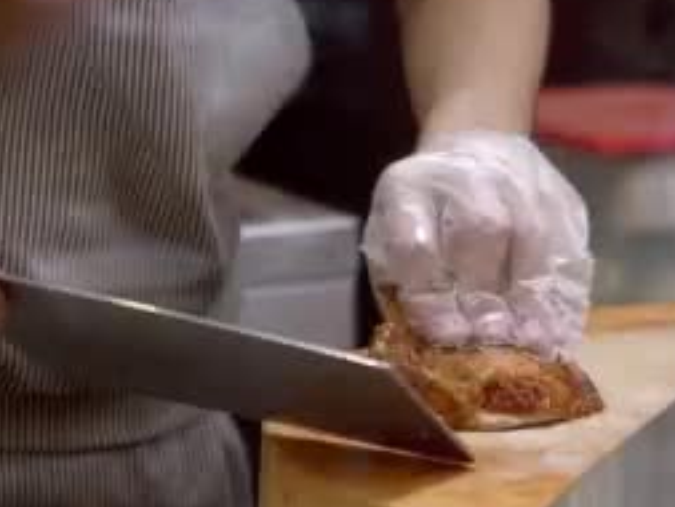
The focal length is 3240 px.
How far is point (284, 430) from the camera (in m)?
1.479
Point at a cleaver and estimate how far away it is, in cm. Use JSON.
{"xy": [225, 366], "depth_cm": 139.5}
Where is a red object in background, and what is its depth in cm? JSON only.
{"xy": [662, 121], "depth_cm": 177.4}
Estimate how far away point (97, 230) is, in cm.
156.7
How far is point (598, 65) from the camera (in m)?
1.835
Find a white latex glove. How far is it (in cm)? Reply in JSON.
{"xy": [484, 244], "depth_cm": 154.8}
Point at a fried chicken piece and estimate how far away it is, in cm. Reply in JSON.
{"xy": [486, 382], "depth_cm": 151.6}
